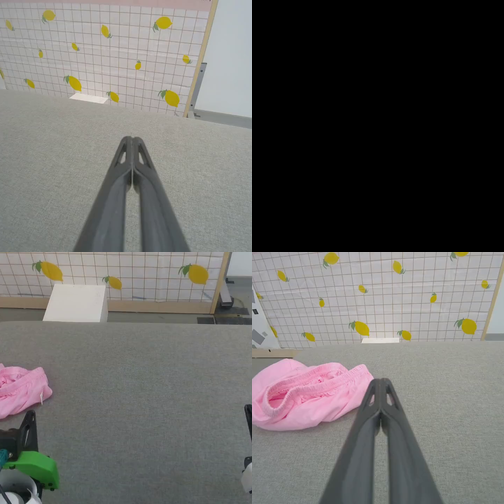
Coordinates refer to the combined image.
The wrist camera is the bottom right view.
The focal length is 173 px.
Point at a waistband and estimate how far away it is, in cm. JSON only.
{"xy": [346, 374], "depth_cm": 31.0}
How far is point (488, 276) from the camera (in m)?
0.780
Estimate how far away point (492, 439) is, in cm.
23.4
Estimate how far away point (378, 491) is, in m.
0.201
